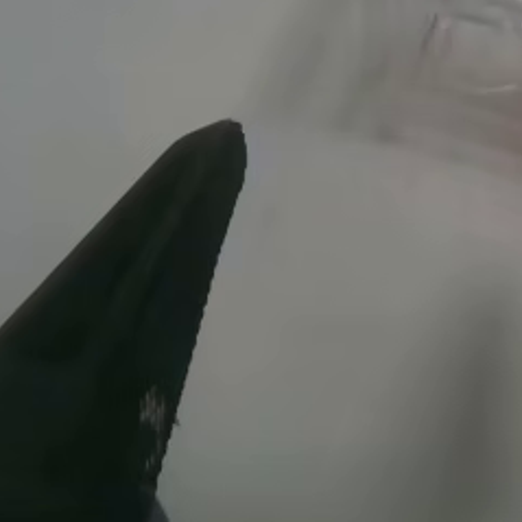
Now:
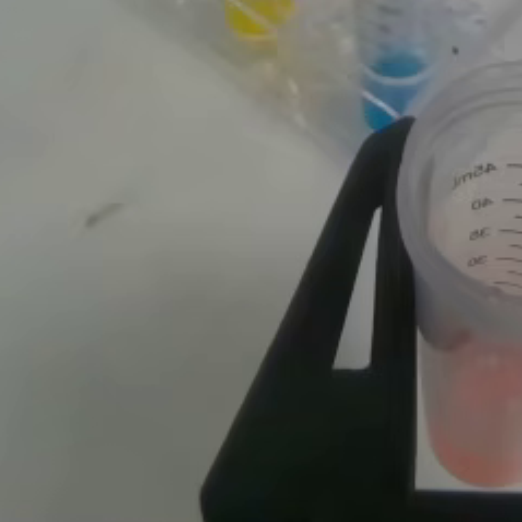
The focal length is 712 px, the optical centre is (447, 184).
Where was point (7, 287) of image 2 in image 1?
out of view
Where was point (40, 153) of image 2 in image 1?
out of view
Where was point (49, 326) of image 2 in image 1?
out of view
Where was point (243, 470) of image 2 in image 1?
on the gripper
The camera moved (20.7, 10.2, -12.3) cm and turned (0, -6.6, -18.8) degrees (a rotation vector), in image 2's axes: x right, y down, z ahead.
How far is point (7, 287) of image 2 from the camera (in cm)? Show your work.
Same point in image 1: out of view, so can't triangulate
Estimated depth ≈ 26.7 cm
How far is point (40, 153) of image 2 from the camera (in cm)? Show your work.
Same point in image 1: out of view, so can't triangulate
Estimated depth ≈ 29.2 cm
